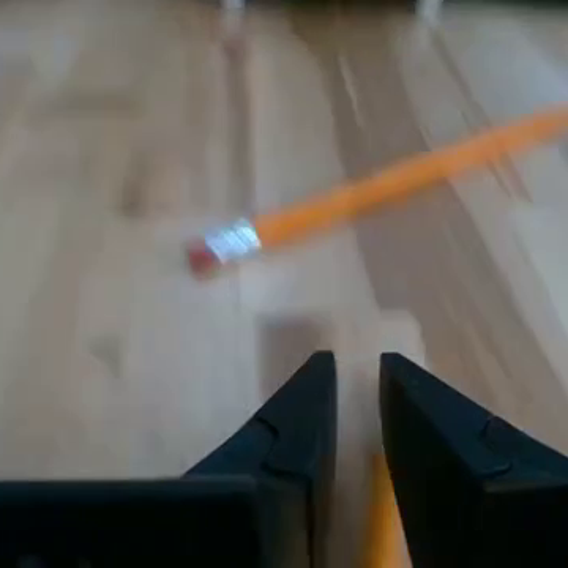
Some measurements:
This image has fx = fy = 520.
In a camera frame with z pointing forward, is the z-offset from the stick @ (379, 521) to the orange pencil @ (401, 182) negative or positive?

positive

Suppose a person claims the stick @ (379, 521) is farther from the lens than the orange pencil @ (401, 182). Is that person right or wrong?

wrong

